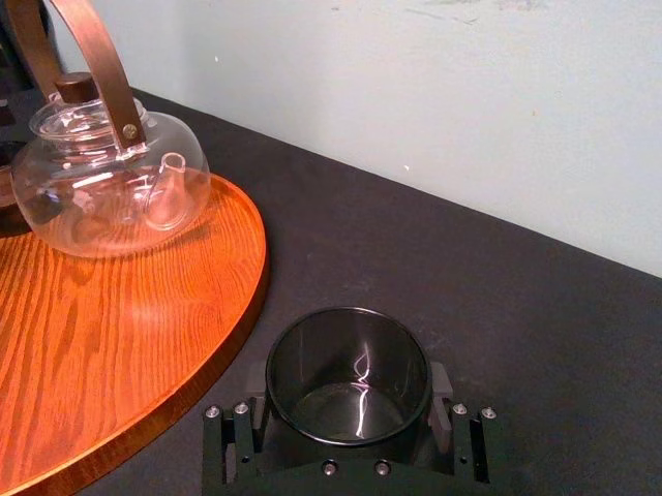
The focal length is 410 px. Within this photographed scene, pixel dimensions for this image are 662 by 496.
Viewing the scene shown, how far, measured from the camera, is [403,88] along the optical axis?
1.203ft

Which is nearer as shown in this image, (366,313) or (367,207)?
(366,313)

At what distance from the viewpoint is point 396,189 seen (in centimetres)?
40.4

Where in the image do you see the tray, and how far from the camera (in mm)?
[124, 310], 279 mm

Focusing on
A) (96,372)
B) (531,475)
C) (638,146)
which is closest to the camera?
(531,475)

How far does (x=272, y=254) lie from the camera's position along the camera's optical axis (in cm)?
33.0

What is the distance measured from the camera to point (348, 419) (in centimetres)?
20.0

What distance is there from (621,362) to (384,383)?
0.483 ft

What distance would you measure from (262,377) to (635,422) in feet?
0.64

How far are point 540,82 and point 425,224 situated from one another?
13.6 centimetres

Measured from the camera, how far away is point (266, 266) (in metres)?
0.30

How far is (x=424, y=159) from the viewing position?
0.39m

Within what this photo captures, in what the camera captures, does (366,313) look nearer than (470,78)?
Yes

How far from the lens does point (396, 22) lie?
0.34 m

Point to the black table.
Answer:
(495,279)

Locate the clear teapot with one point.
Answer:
[103, 191]

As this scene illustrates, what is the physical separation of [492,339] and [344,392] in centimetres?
10.5

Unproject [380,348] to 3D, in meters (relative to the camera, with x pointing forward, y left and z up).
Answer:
(0.201, -0.023, -0.047)

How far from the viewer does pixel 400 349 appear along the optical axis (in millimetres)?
191

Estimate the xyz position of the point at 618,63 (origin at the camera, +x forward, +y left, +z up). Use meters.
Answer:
(0.257, -0.182, 0.122)
